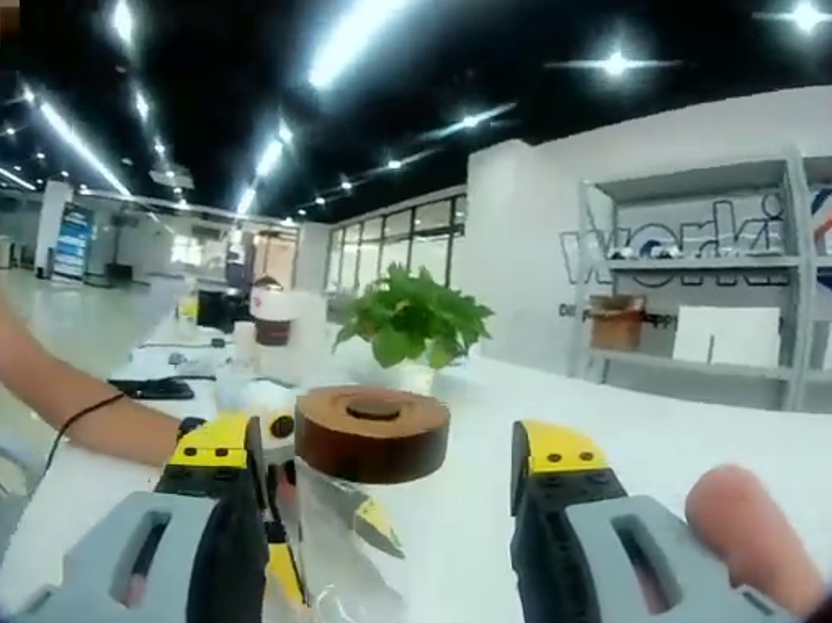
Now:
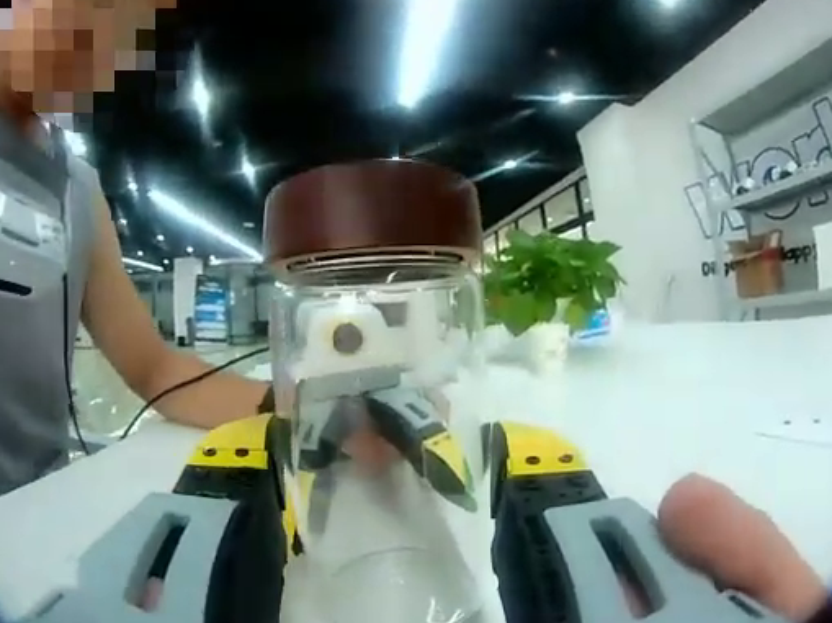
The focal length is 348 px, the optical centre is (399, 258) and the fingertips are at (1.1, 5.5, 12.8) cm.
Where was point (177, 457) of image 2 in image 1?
[109, 489]
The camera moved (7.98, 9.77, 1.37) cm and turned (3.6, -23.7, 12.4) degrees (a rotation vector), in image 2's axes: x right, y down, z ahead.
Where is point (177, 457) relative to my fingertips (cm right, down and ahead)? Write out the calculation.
Match in image 1: (109, 489)
Lens distortion: too large to triangulate
Depth by eye ≈ 22.8 cm
Right of the camera ≈ -20.0 cm
Down from the camera ≈ 18.0 cm
Offset = (right, down, depth) - fingertips = (-20.0, 18.0, 22.8) - (1.1, 5.5, 12.8) = (-21.1, 12.5, 10.0) cm
If I closed now, would that point be between the fingertips? no
